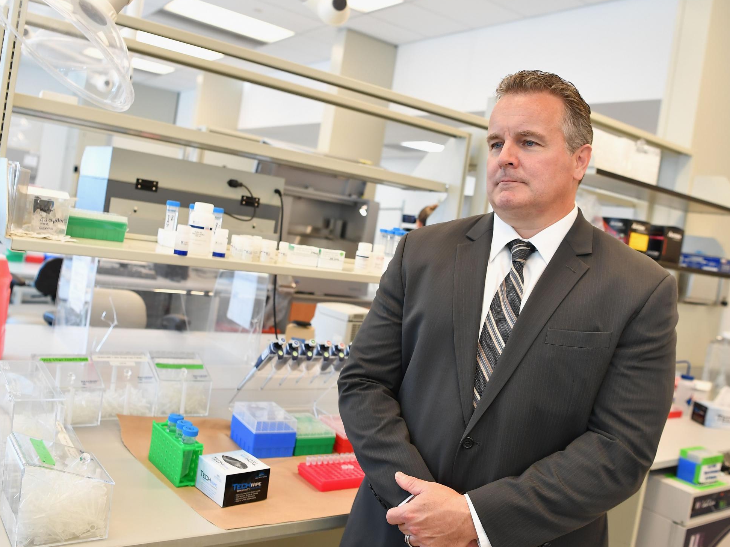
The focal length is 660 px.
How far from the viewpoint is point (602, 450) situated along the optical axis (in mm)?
1262

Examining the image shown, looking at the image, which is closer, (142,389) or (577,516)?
(577,516)

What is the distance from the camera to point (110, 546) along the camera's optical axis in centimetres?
131

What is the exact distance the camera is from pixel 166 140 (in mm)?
2135

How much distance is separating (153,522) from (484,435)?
72 centimetres

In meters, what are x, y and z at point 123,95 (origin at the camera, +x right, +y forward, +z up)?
(-0.56, 1.56, 0.41)

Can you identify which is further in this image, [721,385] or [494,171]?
[721,385]

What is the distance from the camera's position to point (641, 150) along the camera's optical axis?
3.30 m

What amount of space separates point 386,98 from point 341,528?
149cm

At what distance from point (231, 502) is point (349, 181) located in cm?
460

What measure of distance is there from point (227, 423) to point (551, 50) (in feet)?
14.3

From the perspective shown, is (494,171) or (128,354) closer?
(494,171)

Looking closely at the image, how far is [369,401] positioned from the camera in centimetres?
141

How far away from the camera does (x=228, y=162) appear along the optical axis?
25.4 ft

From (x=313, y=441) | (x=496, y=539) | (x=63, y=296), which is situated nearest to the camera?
(x=496, y=539)

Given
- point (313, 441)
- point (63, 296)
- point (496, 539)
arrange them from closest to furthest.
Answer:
point (496, 539), point (313, 441), point (63, 296)

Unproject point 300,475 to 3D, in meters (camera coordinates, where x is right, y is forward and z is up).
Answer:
(-0.17, 1.80, -0.54)

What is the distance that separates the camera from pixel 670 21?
4480 millimetres

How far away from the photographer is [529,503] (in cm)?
123

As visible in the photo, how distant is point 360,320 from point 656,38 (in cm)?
332

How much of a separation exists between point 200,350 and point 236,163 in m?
5.21

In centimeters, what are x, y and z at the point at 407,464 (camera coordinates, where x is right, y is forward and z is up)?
(9, 133, -38)

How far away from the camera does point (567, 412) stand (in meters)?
1.28
